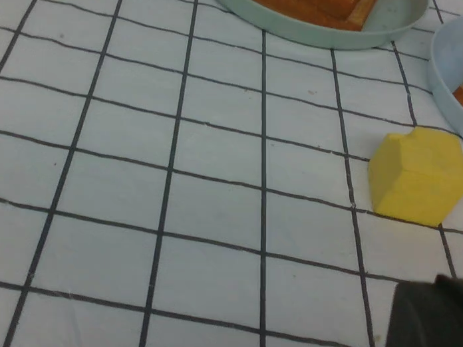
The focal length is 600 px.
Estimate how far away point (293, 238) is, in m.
0.30
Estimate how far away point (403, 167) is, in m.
0.30
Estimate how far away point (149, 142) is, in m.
0.33
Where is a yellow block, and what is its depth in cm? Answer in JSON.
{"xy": [418, 175], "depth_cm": 30.1}
